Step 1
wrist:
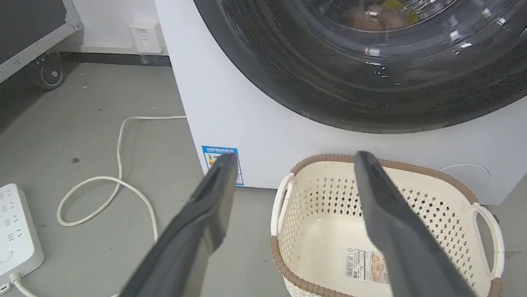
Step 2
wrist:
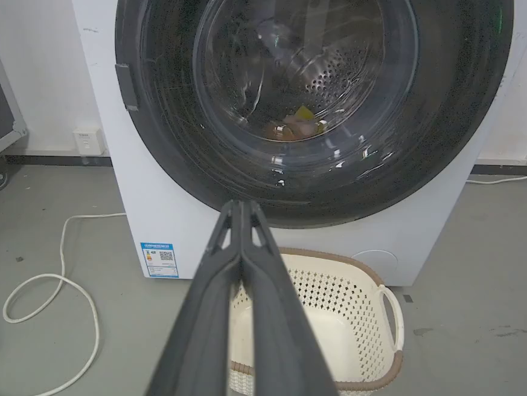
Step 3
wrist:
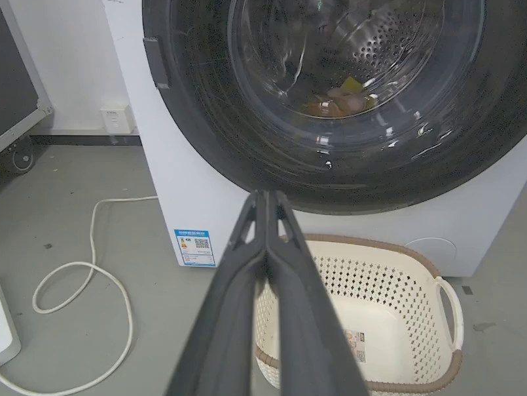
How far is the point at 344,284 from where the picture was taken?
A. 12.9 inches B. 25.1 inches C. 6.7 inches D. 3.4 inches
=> B
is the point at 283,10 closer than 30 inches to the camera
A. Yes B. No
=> A
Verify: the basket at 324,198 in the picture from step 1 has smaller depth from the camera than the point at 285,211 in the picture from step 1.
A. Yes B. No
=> B
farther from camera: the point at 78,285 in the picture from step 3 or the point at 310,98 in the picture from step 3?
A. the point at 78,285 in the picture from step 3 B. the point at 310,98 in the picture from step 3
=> A
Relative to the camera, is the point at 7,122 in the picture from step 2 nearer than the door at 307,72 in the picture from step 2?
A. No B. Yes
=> A
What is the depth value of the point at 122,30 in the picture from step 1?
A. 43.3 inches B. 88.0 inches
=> A
